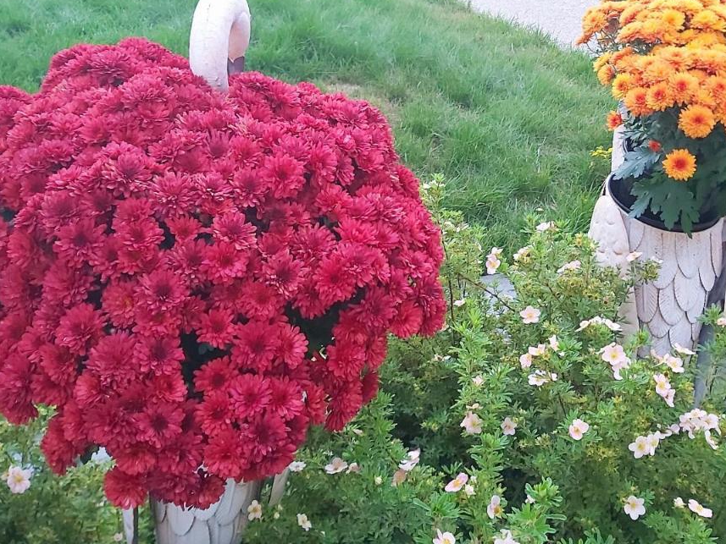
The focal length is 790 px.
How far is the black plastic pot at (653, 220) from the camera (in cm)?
218.0
